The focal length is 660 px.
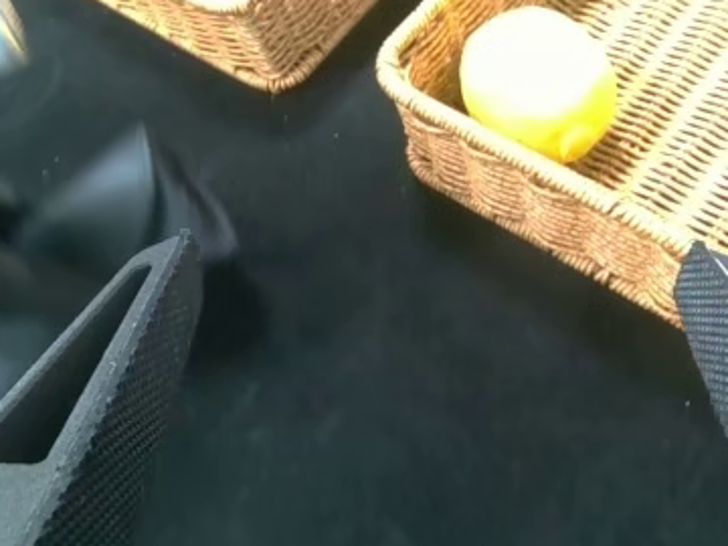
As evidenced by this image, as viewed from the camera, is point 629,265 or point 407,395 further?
point 407,395

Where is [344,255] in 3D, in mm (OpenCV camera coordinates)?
(-9, -8, 337)

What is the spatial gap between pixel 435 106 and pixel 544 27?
0.066 m

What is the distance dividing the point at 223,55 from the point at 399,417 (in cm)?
25.0

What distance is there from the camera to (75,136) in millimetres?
434

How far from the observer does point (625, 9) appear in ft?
1.157

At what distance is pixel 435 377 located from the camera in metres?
0.293

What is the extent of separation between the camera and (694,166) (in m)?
0.302

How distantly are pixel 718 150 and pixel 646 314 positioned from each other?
9.1cm

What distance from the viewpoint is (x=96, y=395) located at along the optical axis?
87 mm

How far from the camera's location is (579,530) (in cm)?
24.6

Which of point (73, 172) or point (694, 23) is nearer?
point (694, 23)

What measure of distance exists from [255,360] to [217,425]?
35mm

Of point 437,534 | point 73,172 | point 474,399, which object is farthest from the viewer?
point 73,172

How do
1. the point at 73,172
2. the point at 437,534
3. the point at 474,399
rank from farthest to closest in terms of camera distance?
1. the point at 73,172
2. the point at 474,399
3. the point at 437,534

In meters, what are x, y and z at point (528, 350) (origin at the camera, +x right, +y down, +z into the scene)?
(0.073, 0.034, 0.286)

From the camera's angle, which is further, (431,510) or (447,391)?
(447,391)

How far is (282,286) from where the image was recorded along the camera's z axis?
33.9cm

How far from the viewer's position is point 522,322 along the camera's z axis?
0.293 meters

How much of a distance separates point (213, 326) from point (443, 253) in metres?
0.123

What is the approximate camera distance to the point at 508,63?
0.951 feet

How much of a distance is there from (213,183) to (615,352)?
0.781 ft

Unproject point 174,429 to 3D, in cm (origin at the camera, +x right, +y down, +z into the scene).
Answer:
(-9.1, 7.6, 31.8)
